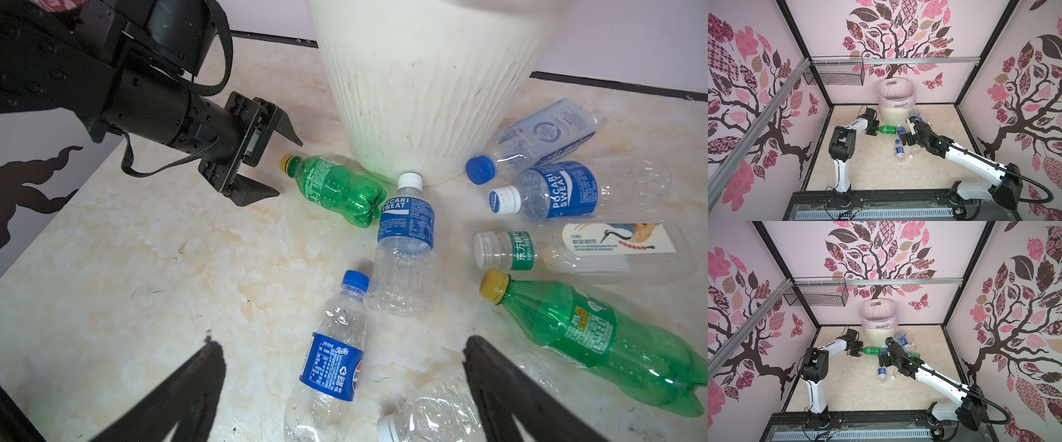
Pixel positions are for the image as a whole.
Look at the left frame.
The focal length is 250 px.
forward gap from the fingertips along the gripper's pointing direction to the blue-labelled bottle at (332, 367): 8 cm
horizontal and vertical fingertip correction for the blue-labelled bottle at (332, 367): left 1 cm, down 14 cm
